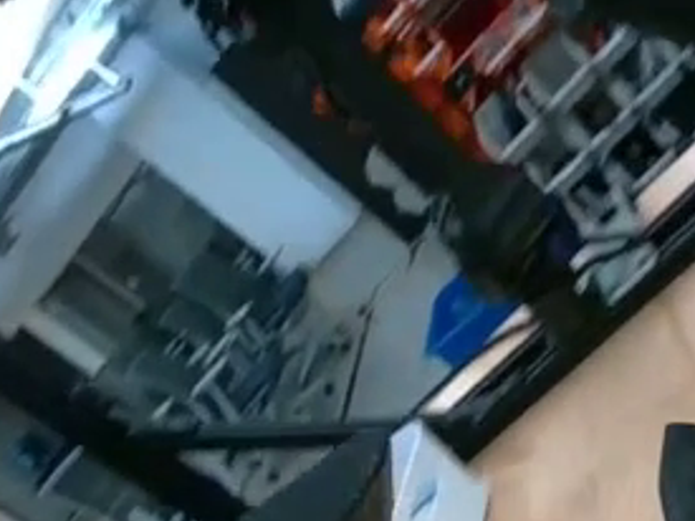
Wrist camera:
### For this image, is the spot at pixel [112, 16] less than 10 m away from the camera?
Yes.

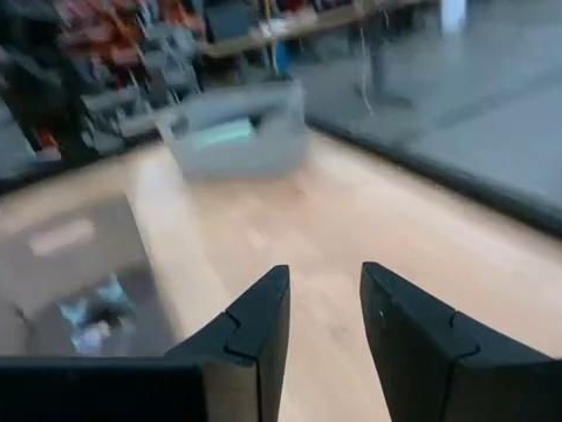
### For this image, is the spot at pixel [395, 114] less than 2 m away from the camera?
No.

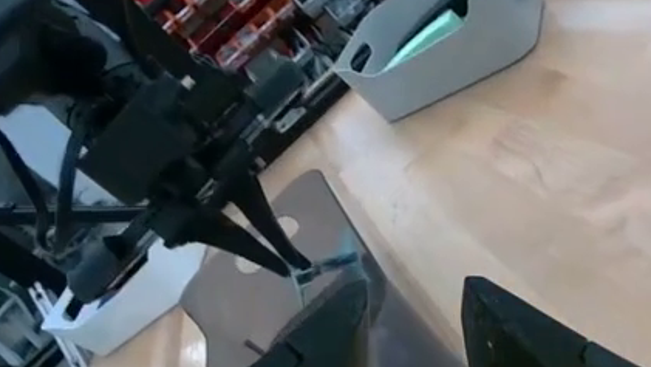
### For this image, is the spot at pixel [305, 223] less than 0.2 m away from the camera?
No.

